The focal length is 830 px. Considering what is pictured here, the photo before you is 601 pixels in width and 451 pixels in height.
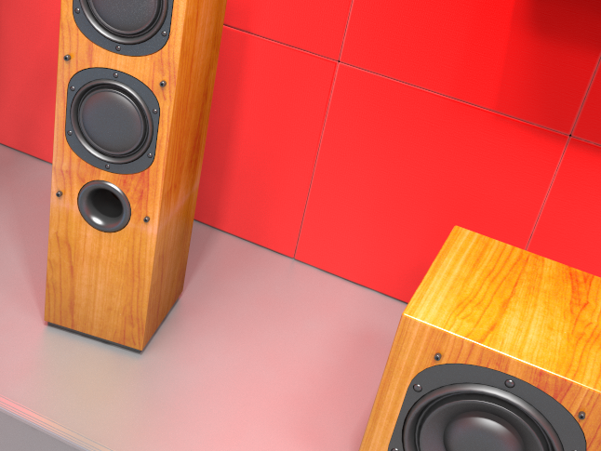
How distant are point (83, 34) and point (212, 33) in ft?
0.76

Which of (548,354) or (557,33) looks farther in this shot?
(557,33)

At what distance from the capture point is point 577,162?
1650mm

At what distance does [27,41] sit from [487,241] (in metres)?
1.26

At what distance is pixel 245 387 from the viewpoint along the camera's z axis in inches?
61.2

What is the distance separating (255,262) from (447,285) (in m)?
0.72

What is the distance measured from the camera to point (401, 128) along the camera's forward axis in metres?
1.77

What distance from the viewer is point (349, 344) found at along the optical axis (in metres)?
1.74

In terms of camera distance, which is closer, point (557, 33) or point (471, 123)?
point (557, 33)

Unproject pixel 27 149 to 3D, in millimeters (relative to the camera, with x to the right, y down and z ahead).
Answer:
(-726, -203, 2192)

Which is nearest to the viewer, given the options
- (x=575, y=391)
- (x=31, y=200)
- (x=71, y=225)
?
(x=575, y=391)

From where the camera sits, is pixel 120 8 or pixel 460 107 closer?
pixel 120 8

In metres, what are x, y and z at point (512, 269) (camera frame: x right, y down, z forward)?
(0.36, 0.07, 1.41)

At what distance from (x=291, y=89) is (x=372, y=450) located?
84 centimetres

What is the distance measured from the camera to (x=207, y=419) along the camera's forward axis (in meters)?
1.46

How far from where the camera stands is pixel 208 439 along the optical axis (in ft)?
4.65

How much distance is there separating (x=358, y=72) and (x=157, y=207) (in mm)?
578

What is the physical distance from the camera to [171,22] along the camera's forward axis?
1.27m

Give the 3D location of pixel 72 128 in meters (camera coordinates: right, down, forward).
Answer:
(-0.38, -0.16, 1.39)

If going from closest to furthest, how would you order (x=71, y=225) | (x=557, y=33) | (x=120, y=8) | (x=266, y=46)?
(x=120, y=8)
(x=71, y=225)
(x=557, y=33)
(x=266, y=46)

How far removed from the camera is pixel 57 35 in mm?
2016

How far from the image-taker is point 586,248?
1.71 m

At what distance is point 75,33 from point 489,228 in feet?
3.10
